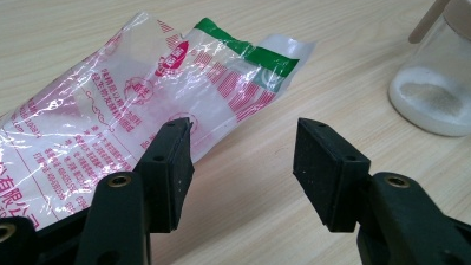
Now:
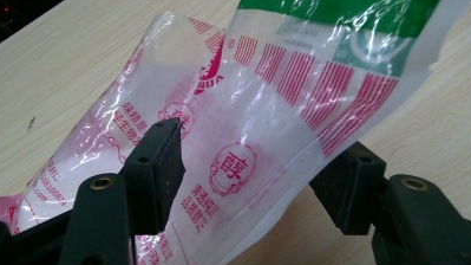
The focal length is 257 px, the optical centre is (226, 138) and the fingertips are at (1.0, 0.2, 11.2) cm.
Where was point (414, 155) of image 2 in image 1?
[288, 154]
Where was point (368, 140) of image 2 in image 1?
[265, 142]
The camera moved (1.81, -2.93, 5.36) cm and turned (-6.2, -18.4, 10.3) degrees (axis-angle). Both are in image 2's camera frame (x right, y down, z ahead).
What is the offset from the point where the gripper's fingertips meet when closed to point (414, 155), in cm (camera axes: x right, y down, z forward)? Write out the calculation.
Match in image 1: (288, 154)
Lens distortion: small
Corrected for the turn = (288, 154) rotated by (6.2, 18.4, -10.3) degrees = (386, 105)
Parallax in y = 105 - 155 = -50 px
Pixels from centre = 105 - 138 = -33 px
Depth = (focal length * move down - pixels from centre * move ahead) / parallax = (257 * (-2.93) - (-33) * 5.36) / (-50) = (-753.01 - (-176.88)) / (-50) = -576.13 / (-50) = 11.5 cm
Right of the camera = (x - centre x) * depth / focal length = (414 - 226) * 11.5 / 257 = 8.4 cm
Down from the camera = (y - centre y) * depth / focal length = (155 - 138) * 11.5 / 257 = 0.8 cm
From the fingertips = (right, down, depth) - fingertips = (8.4, 0.8, 11.5) - (1.0, 0.2, 11.2) = (7.4, 0.6, 0.3) cm
Is that point where the fingertips would close? no
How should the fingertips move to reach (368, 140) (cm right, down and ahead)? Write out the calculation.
Match in image 1: (265, 142)
Lens distortion: small
Corrected for the turn = (265, 142) rotated by (6.2, 18.4, -10.3) degrees = (355, 97)
Parallax in y = 97 - 140 = -43 px
Pixels from centre = 97 - 138 = -41 px
Depth = (focal length * move down - pixels from centre * move ahead) / parallax = (257 * (-2.93) - (-41) * 5.36) / (-43) = (-753.01 - (-219.76)) / (-43) = -533.25 / (-43) = 12.4 cm
Right of the camera = (x - centre x) * depth / focal length = (368 - 226) * 12.4 / 257 = 6.9 cm
Down from the camera = (y - centre y) * depth / focal length = (140 - 138) * 12.4 / 257 = 0.1 cm
From the fingertips = (right, down, depth) - fingertips = (6.9, 0.1, 12.4) - (1.0, 0.2, 11.2) = (5.9, -0.1, 1.2) cm
Is that point where the fingertips would close? no
